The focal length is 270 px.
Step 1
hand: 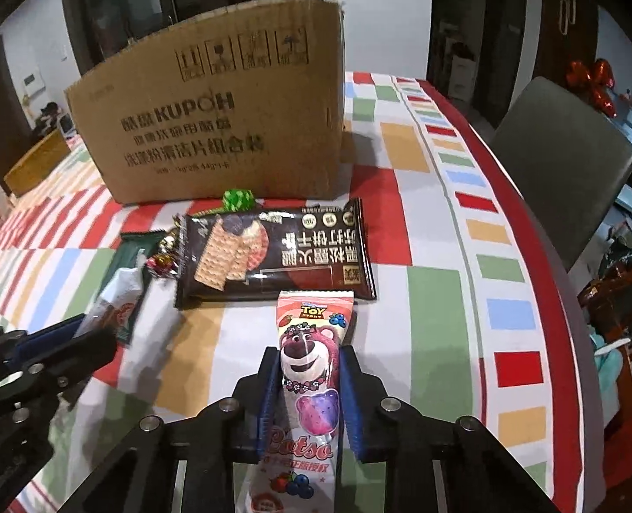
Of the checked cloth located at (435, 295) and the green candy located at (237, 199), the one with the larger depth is the green candy.
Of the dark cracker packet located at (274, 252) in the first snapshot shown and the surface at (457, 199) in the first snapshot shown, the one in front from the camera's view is the dark cracker packet located at (274, 252) in the first snapshot shown.
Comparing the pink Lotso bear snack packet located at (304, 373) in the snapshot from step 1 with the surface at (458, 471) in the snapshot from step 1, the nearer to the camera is the surface at (458, 471) in the snapshot from step 1.
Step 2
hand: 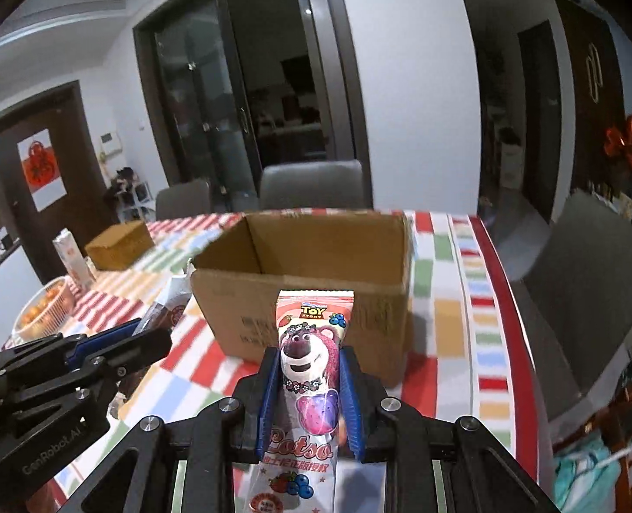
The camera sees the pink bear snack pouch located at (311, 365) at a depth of 107 mm.
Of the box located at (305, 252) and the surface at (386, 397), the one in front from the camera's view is the surface at (386, 397).
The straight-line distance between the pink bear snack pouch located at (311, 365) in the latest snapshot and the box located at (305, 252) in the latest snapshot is 282 mm.
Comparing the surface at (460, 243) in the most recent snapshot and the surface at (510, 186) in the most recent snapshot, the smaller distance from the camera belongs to the surface at (460, 243) in the most recent snapshot.
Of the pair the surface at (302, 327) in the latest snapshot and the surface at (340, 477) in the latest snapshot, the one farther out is the surface at (340, 477) in the latest snapshot.
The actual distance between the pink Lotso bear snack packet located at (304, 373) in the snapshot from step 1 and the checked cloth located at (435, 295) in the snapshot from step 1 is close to 96 mm.
